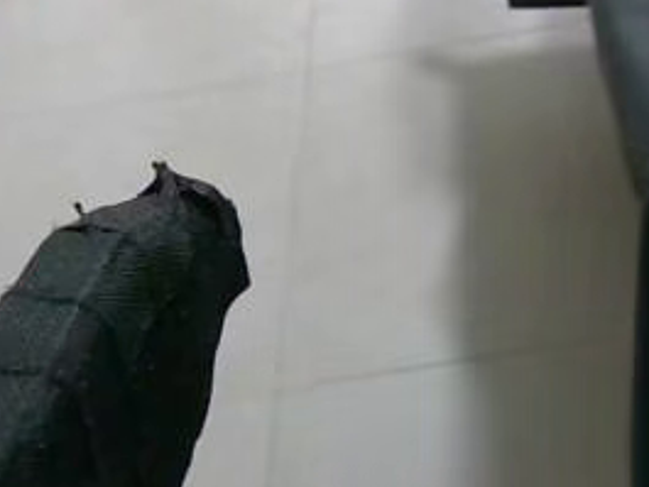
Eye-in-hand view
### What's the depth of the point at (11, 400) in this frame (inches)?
Around 2.8 inches

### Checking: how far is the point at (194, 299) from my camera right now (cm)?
Around 9.3 centimetres

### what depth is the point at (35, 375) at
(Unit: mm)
Around 73 millimetres

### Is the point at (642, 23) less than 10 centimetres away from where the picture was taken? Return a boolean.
False

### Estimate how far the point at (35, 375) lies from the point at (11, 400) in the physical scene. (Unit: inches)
Around 0.1 inches

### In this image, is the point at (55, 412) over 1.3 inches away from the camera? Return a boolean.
True

